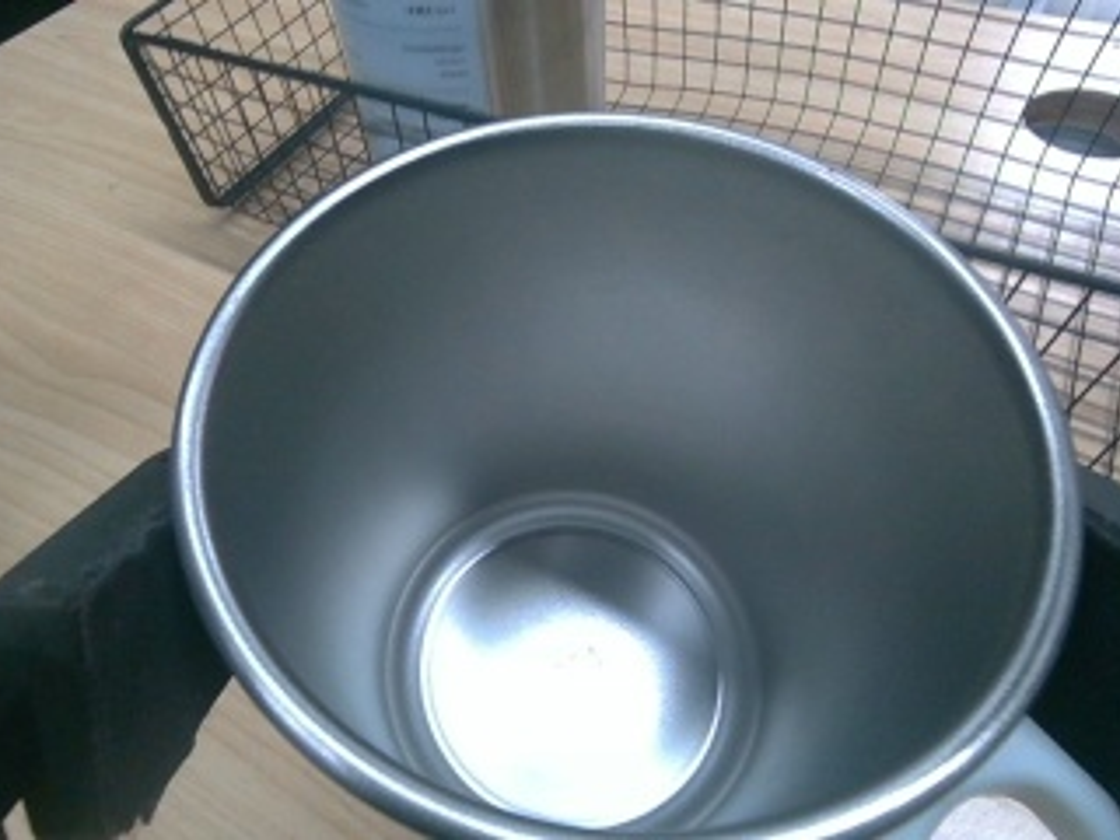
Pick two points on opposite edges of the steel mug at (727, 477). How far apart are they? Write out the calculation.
Actual span ≈ 8.0 cm
Edges: (176, 477), (1076, 477)
Span in the image = 1076 − 176 = 900 px
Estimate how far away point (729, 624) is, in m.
0.110
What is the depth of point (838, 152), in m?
0.314
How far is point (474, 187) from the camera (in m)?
0.090
